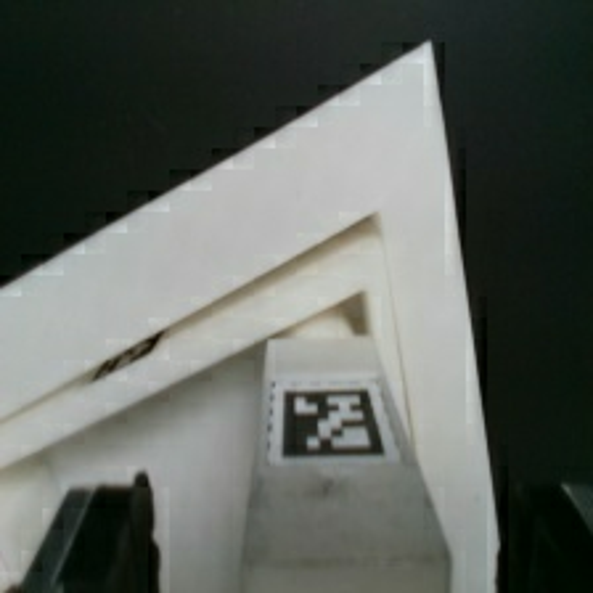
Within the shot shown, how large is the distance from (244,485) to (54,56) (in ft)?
0.343

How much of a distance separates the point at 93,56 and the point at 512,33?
0.449 feet

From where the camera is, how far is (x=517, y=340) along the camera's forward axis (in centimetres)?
15.0

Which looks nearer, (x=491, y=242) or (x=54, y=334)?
(x=54, y=334)

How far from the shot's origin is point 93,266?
0.386 feet

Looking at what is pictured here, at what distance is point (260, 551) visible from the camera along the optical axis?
0.067m

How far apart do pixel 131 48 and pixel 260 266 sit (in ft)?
0.205

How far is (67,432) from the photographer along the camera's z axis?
124 millimetres

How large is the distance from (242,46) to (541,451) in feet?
0.442

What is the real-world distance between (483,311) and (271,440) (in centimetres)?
9.3

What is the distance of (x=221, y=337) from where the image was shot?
4.77 inches

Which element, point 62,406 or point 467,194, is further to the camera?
point 467,194

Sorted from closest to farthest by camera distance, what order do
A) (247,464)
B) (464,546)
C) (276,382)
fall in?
(276,382) < (464,546) < (247,464)

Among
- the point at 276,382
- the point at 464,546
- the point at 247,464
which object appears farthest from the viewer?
the point at 247,464

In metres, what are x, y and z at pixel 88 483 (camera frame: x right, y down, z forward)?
(-0.078, 0.040, 0.155)

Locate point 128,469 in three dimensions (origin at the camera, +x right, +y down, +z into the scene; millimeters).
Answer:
(-63, 37, 154)

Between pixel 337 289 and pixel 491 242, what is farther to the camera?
pixel 491 242

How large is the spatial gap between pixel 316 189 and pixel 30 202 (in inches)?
3.93

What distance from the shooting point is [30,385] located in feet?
0.398

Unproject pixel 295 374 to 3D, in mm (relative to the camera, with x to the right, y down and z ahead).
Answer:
(-2, 12, 111)

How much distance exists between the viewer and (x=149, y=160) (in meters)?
0.141

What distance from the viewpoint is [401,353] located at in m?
0.121

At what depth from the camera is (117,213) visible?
14.3cm
